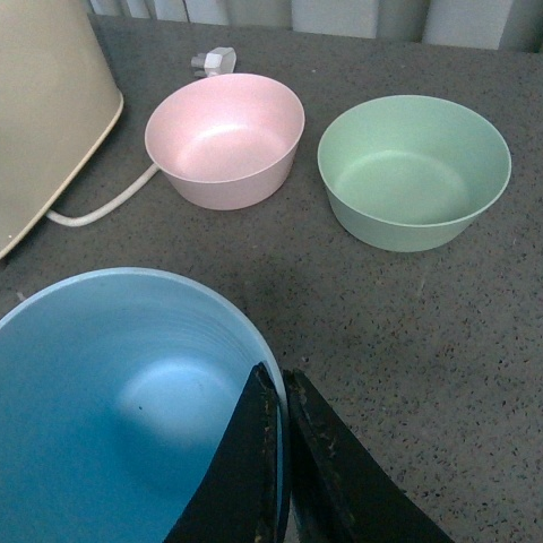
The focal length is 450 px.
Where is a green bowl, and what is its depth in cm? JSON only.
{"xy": [415, 170], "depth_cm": 33.1}
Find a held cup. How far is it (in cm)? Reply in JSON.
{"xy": [88, 420], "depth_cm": 14.3}
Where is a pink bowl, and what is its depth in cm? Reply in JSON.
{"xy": [225, 138], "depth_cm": 37.6}
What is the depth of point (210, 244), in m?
0.327
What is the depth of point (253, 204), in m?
0.340
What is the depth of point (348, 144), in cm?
32.8
